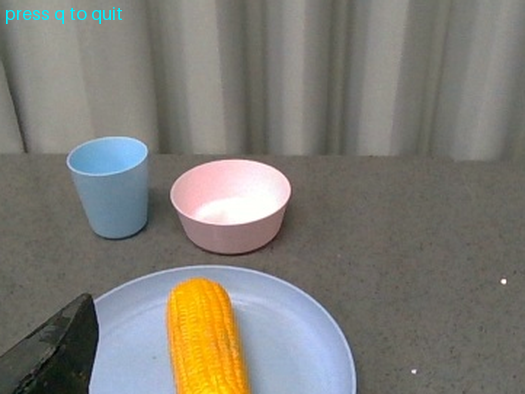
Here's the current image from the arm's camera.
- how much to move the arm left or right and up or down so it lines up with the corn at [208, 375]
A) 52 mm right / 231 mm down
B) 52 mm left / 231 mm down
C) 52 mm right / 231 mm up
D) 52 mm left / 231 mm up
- B
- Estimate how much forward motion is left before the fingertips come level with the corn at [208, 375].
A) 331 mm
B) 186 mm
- B
